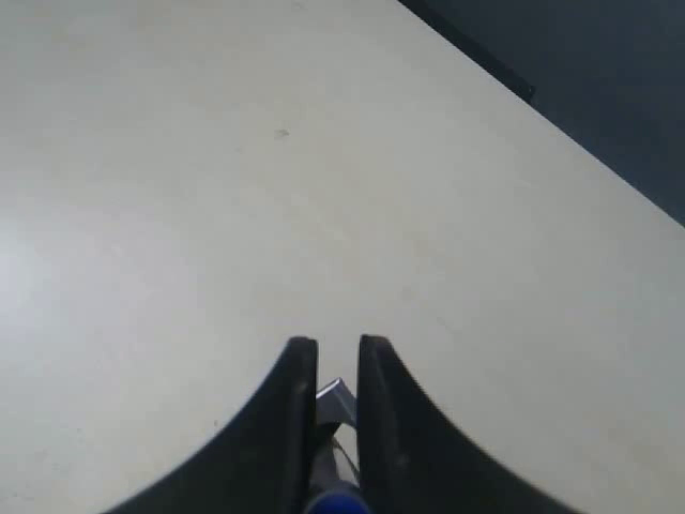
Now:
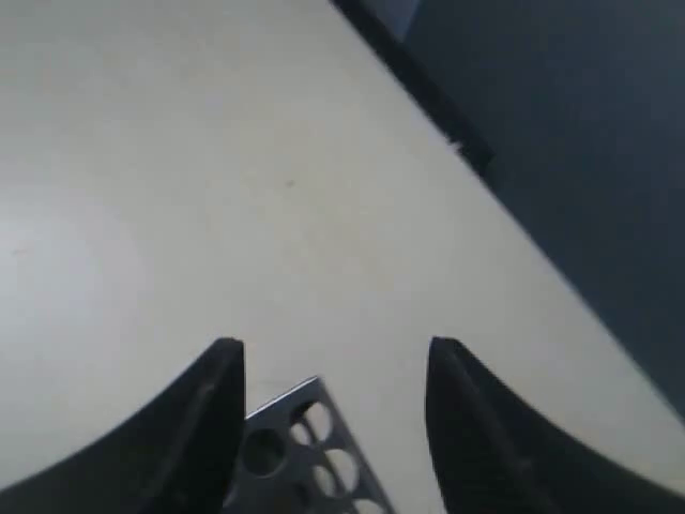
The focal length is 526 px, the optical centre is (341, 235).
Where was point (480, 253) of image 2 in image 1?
[545, 188]
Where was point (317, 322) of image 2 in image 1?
[340, 302]
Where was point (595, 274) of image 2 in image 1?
[683, 206]
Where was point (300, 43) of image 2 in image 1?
out of view
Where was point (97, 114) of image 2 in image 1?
[36, 76]
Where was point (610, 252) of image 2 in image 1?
out of view
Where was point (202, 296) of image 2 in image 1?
[182, 284]
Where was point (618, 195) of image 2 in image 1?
out of view
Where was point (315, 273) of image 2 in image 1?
[331, 238]
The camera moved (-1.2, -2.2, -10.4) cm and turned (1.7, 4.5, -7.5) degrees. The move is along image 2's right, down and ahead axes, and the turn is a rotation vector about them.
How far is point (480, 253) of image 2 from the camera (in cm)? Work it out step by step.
Same point in image 1: (545, 188)
Lens distortion: small
Without the rotation = (545, 188) rotated by (-1.7, -4.5, 7.5) degrees = (502, 228)
Disparity in y = 228 - 253 = -25 px
Pixels from centre = 228 - 235 = -7 px
Depth = (focal length × move down - pixels from centre × move ahead) / disparity = (526 × (-2.2) - (-7) × (-10.4)) / (-25) = (-1157.2 - 72.8) / (-25) = -1230 / (-25) = 49.2 cm
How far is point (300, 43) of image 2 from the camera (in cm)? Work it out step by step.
Same point in image 1: out of view, so can't triangulate
Depth by eye ≈ 59.3 cm
